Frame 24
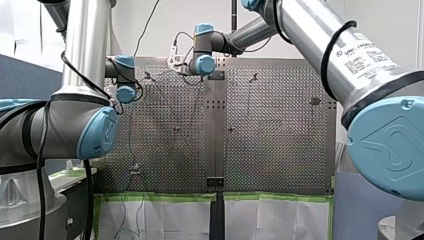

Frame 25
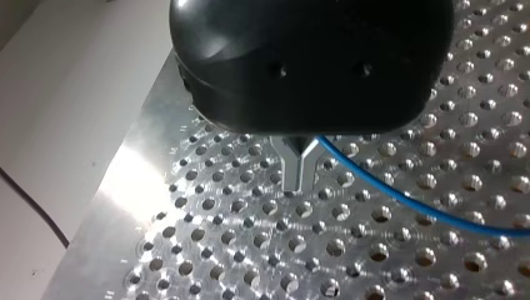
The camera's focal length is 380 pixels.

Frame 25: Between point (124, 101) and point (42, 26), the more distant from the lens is point (42, 26).
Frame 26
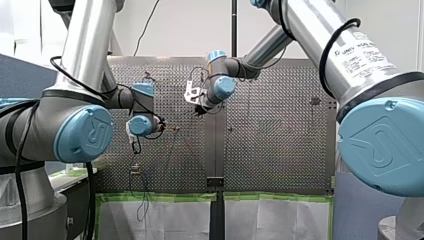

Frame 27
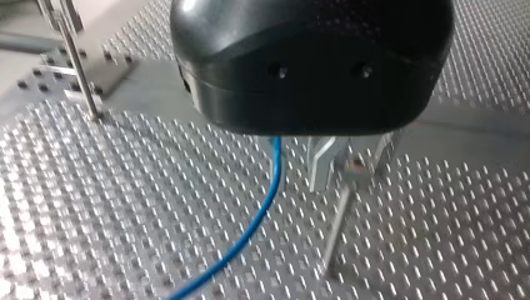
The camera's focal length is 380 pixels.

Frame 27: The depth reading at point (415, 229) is 0.3 m.
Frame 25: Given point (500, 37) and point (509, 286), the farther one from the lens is point (500, 37).
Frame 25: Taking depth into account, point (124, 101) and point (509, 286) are 1.6 m apart.
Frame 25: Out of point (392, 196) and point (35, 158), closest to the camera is point (392, 196).
